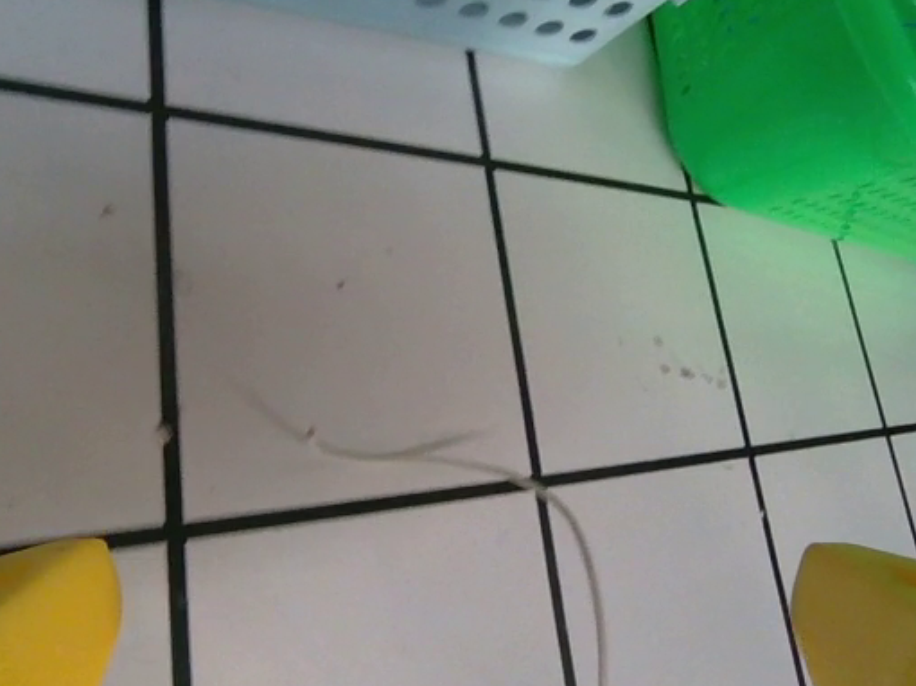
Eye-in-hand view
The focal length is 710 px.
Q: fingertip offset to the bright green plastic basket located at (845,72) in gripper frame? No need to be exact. 114 mm right, 45 mm up, 147 mm forward
